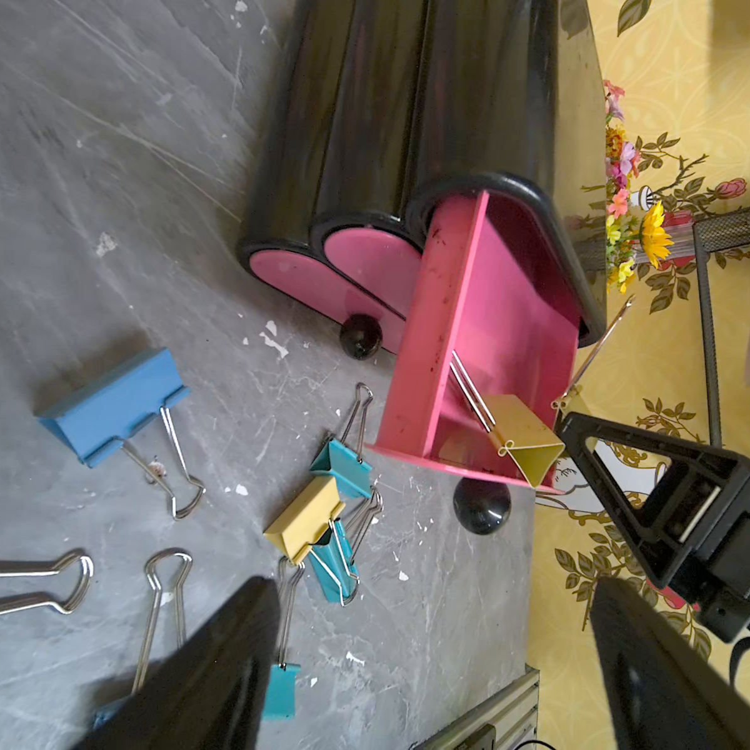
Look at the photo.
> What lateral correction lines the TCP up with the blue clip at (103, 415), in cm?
13.7 centimetres to the left.
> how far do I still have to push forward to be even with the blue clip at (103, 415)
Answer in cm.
8.6 centimetres.
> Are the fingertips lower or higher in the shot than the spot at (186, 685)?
Higher.
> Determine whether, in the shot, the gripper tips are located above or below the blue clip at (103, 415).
Below.
